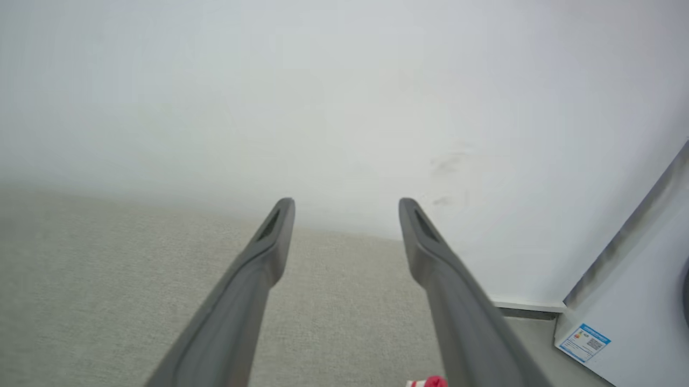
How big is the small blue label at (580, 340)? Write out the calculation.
Real size ~ 8.7 cm
Edges: (573, 332), (594, 356)
Apparent size = sqrt((594 - 573)**2 + (356 - 332)**2) = 32 px
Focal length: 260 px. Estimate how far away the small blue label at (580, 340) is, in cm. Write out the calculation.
Distance from the camera = focal length * real size / apparent size = 260 * 8.7 / 32 = 70.7 cm
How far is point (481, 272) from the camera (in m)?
0.741
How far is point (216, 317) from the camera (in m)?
0.065
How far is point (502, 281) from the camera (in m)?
0.763
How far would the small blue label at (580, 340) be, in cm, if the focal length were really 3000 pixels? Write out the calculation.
Distance from the camera = focal length * real size / apparent size = 3000 * 8.7 / 32 = 815.6 cm
